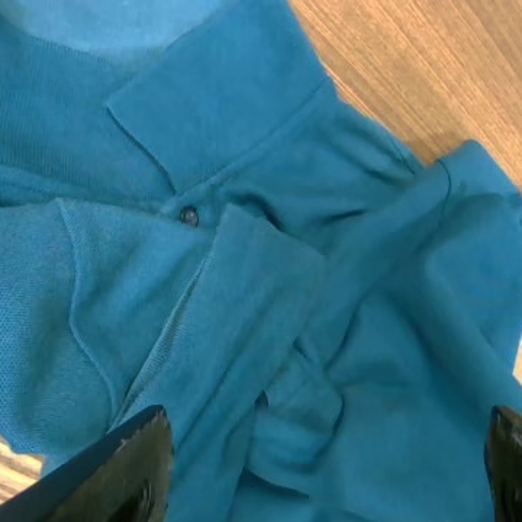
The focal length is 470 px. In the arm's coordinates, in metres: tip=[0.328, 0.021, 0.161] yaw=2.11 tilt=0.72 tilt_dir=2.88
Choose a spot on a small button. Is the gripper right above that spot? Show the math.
Small button: at (187, 215)
Where the gripper would land: (171, 343)
Gap right in the image ≈ 0.015 m
Gap up in the image ≈ 0.061 m
Image right, in the arm's axes = (cos(yaw), sin(yaw)) = (cos(2.11), sin(2.11)) = (-0.513, 0.858)
Image up, in the arm's axes = (-sin(yaw), cos(yaw)) = (-0.858, -0.513)
Move = gap right × image right + gap up × image up = 0.015 × (-0.513, 0.858) + 0.061 × (-0.858, -0.513) = (-0.060, -0.018) m
Target = tip + move = (0.328, 0.021) + (-0.060, -0.018) = (0.268, 0.003) m
Distance to move = √((-0.060)² + (-0.018)²) = 0.063 m
Lined up (within 0.02 m)? 0.063 ≥ 0.02, so no
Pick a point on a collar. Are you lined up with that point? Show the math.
Collar: at (216, 87)
Where the gripper would land: (171, 343)
Gap right in the image ≈ 0.032 m
Gap up in the image ≈ 0.133 m
Image right, in the arm's axes = (cos(yaw), sin(yaw)) = (cos(2.11), sin(2.11)) = (-0.513, 0.858)
Image up, in the arm's axes = (-sin(yaw), cos(yaw)) = (-0.858, -0.513)
Move = gap right × image right + gap up × image up = 0.032 × (-0.513, 0.858) + 0.133 × (-0.858, -0.513) = (-0.131, -0.041) m
Target = tip + move = (0.328, 0.021) + (-0.131, -0.041) = (0.197, -0.020) m
Distance to move = √((-0.131)² + (-0.041)²) = 0.137 m
Lined up (within 0.02 m)? 0.137 ≥ 0.02, so no
